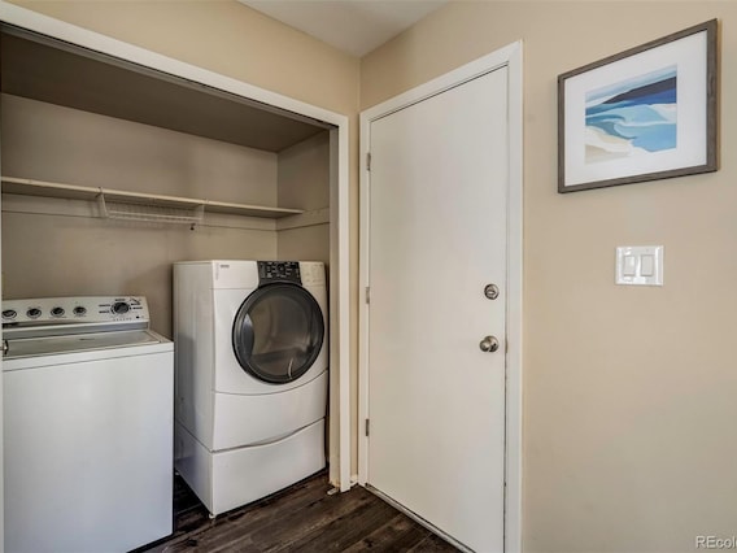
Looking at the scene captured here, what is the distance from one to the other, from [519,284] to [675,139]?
64cm

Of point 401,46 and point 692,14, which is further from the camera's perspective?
point 401,46

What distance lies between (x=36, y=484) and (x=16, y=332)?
0.72 metres

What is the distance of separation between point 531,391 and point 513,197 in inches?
29.1

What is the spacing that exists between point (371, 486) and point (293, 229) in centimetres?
176

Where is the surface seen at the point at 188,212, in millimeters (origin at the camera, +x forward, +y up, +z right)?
(2550, 420, -1176)

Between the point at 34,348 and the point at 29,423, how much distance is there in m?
0.32

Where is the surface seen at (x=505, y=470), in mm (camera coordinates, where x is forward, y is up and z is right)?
(1566, -771, 543)

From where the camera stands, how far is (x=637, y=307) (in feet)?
4.03

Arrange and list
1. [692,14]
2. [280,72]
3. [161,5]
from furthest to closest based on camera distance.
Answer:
[280,72] > [161,5] > [692,14]

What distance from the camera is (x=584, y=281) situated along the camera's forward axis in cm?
134

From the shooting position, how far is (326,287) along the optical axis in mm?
2337

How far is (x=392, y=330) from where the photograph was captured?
2011 millimetres

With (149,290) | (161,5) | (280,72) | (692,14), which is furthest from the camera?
(149,290)

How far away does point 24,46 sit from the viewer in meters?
1.64

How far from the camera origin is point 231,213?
2.78m

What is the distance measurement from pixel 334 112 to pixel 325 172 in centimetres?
58

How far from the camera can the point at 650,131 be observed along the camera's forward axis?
1.18 m

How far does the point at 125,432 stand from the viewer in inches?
63.7

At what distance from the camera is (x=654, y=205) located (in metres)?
1.18

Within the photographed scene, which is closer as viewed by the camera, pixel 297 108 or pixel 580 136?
pixel 580 136

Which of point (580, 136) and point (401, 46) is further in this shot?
point (401, 46)

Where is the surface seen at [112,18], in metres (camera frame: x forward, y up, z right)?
(1.43, 0.94, -0.94)
